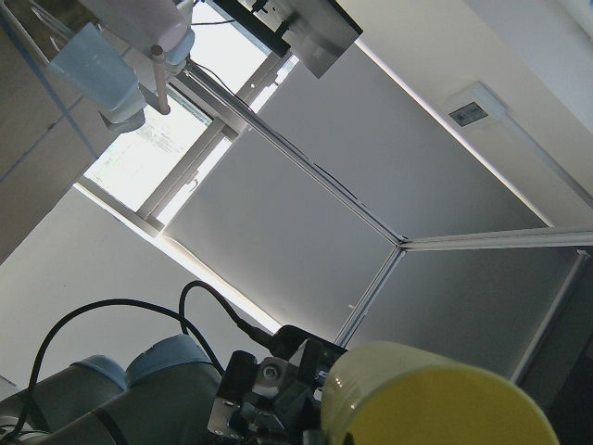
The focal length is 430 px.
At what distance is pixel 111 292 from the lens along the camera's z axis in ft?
7.36

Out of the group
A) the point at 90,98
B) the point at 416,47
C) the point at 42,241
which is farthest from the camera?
the point at 416,47

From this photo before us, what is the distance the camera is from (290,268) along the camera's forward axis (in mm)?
2508

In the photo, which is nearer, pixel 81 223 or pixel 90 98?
pixel 90 98

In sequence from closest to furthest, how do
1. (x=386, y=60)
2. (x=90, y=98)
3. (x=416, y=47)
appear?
(x=90, y=98) < (x=416, y=47) < (x=386, y=60)

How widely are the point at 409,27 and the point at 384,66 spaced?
40.3cm

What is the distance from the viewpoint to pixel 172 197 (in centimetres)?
264.4

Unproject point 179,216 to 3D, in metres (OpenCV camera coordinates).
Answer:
(-0.653, -0.047, 2.390)

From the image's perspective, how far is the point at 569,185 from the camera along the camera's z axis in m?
2.57

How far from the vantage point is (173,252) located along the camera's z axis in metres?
2.37

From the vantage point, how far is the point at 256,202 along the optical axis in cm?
248.0

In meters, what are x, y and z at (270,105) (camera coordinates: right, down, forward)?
(-0.161, -0.716, 2.576)

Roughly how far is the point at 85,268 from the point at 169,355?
2056 millimetres

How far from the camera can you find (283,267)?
249.8 cm

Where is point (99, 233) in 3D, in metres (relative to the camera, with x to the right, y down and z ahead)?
(-1.029, 0.042, 2.246)

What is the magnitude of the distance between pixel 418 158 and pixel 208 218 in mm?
1392

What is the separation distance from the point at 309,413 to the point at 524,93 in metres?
2.45

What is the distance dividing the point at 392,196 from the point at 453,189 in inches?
17.38

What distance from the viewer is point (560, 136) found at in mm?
2344

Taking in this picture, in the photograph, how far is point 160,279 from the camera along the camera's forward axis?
230.0cm

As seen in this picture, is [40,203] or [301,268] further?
[301,268]

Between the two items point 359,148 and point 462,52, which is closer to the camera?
point 462,52

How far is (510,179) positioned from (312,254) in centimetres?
145.8
